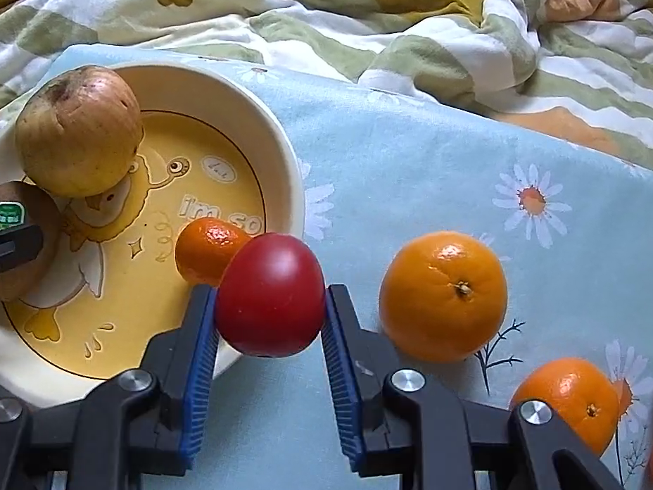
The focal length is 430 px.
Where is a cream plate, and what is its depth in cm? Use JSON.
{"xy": [216, 155], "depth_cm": 24.5}
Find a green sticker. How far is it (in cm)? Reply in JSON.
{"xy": [9, 212], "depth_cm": 19.7}
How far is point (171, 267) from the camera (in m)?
0.21
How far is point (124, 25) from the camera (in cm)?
59.6
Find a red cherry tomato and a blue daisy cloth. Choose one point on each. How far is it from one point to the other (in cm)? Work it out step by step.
Red cherry tomato: pixel (271, 292), depth: about 10.4 cm
Blue daisy cloth: pixel (618, 257), depth: about 19.8 cm
Gap across the image: about 21.6 cm
Depth gap = 19.8 - 10.4 = 9.4 cm
Distance = sqrt(gap across the image^2 + depth gap^2) = sqrt(21.6^2 + 9.4^2) = 23.6 cm
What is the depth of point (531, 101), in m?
0.49
